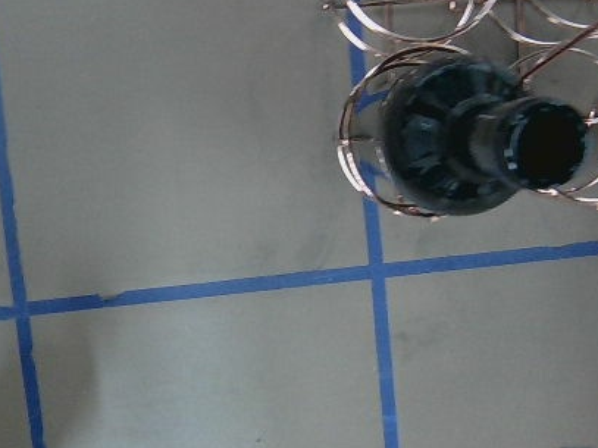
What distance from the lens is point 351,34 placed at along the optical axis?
0.446 meters

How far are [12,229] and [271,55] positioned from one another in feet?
0.690

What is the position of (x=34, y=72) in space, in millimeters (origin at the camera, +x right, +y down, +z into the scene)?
(-175, -100, 448)

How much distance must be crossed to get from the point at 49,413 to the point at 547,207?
370 millimetres

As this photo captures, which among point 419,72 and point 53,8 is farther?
point 53,8

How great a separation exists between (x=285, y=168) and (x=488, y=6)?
0.536ft

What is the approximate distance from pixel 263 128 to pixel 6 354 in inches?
9.26

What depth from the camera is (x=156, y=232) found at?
1.508 feet

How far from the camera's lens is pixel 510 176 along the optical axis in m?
0.207

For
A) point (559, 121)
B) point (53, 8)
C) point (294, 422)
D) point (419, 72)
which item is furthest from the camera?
point (294, 422)

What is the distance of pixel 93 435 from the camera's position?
1.555ft

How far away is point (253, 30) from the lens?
17.57 inches

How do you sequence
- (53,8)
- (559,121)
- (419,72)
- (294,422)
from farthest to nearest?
1. (294,422)
2. (53,8)
3. (419,72)
4. (559,121)

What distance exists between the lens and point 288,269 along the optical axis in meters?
0.463

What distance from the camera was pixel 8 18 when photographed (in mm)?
444

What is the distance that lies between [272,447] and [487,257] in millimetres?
198

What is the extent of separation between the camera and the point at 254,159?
0.455 m

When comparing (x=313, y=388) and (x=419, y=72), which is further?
(x=313, y=388)

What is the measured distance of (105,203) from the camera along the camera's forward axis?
458 millimetres

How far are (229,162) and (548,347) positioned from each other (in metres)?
0.253

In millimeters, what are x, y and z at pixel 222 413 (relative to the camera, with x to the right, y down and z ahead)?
(-53, 131, 473)

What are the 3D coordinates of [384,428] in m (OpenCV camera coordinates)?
(0.059, 0.142, 0.475)

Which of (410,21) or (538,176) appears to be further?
(410,21)
